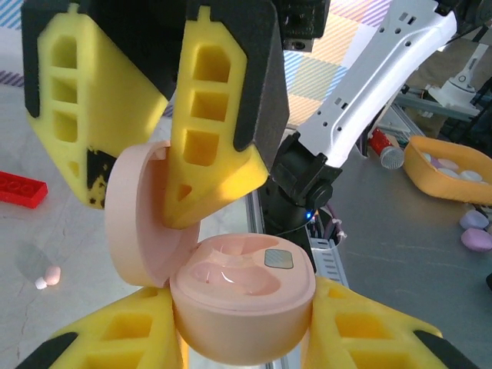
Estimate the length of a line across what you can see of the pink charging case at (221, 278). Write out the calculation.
Real size: about 5.9 cm
Edge pixels: (107, 189), (300, 340)
Size in pixels = sqrt((300 - 107)^2 + (340 - 189)^2) = 245 px
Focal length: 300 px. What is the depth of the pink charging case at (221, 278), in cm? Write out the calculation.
Distance = focal length * real size / size in pixels = 300 * 5.9 / 245 = 7.2 cm
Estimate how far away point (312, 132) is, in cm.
37.4
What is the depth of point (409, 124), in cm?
94.8
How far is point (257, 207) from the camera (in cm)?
50.3
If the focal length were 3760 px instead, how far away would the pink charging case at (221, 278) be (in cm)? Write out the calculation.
Distance = focal length * real size / size in pixels = 3760 * 5.9 / 245 = 90.5 cm
